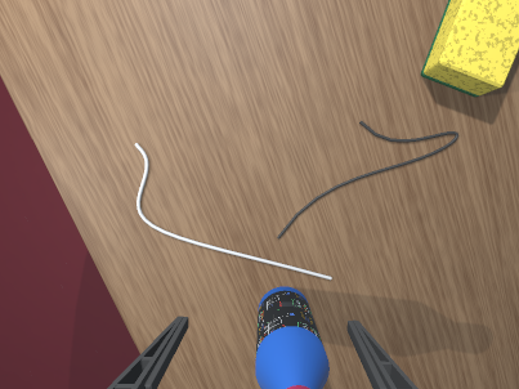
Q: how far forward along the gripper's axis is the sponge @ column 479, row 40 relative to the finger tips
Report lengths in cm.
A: 21.2 cm.
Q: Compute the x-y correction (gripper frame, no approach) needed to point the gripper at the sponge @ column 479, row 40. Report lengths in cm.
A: Right: 19.7 cm / up: 17.6 cm.
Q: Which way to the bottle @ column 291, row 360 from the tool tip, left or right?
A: Right.
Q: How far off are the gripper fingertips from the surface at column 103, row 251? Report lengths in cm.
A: 30.3 cm.
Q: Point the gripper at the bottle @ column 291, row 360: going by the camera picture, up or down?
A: Down.
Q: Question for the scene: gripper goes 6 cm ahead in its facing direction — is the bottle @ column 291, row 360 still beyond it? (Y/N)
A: Y.
